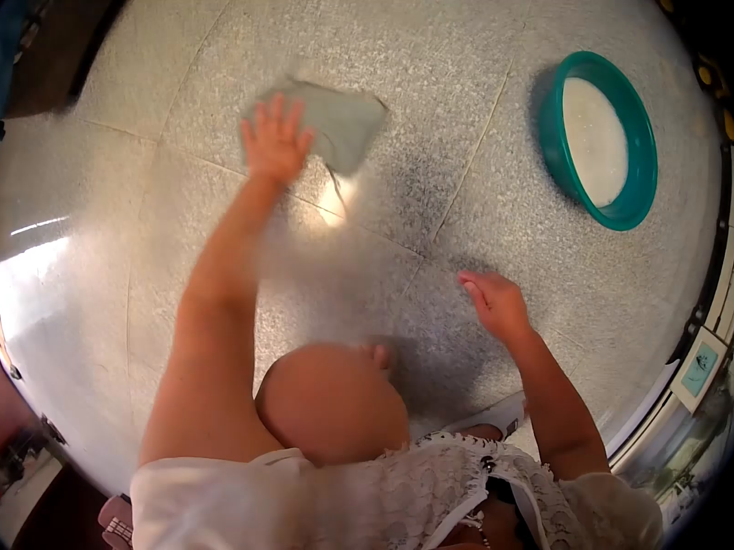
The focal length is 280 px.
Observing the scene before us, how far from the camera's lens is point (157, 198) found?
47.0 cm

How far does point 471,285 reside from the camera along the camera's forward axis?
0.428 meters

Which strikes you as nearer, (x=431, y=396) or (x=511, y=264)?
(x=511, y=264)

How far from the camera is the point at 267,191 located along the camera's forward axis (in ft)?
1.178

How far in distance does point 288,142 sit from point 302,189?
9.0cm

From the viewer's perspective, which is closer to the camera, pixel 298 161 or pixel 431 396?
pixel 298 161

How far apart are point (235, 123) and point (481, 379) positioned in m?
0.781

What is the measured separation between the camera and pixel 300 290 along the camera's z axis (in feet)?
1.753

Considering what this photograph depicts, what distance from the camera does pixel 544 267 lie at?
539mm

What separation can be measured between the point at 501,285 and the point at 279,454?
0.396 meters

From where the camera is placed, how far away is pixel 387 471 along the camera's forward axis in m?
0.162

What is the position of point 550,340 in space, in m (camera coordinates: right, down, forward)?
(0.482, 0.169, 0.608)

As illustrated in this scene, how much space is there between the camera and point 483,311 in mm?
415

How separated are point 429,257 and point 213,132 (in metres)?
0.484

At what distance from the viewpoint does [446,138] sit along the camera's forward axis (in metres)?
0.454

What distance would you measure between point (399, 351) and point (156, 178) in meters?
0.652

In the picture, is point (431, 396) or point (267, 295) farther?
point (431, 396)

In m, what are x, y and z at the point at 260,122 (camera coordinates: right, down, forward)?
(-0.185, -0.275, 0.427)

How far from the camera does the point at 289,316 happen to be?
0.549 metres

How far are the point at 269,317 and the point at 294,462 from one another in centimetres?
44.6

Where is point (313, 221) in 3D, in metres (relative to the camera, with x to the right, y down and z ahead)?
(-0.096, -0.097, 0.495)
